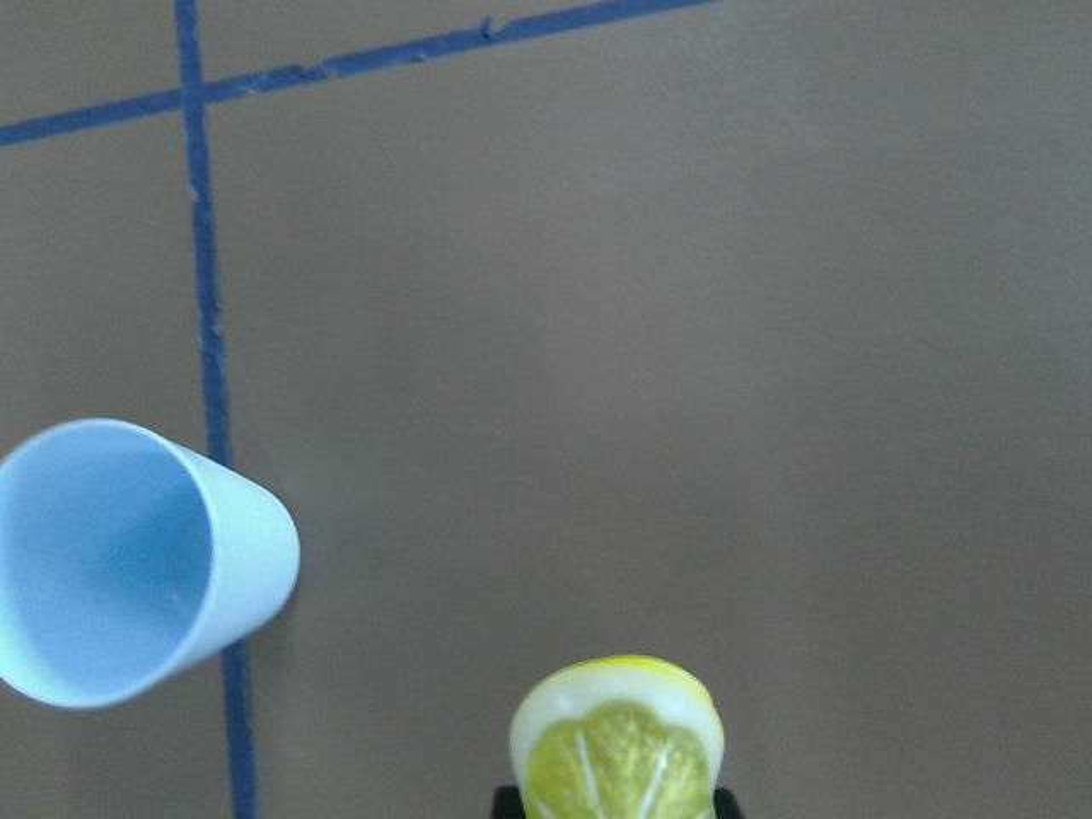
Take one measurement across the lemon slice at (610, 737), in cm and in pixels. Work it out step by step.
Physical size ≈ 3.7 cm
Opposite edges: (511, 737), (722, 737)
Size in pixels = 722 − 511 = 211 px
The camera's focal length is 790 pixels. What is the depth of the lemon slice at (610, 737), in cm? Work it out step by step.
Distance = focal length × physical size / size in pixels = 790 × 3.7 / 211 = 13.9 cm
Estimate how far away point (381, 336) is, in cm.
31.1
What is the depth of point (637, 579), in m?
0.286
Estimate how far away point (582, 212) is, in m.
0.311
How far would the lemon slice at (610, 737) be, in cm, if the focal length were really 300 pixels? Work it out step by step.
Distance = focal length × physical size / size in pixels = 300 × 3.7 / 211 = 5.3 cm
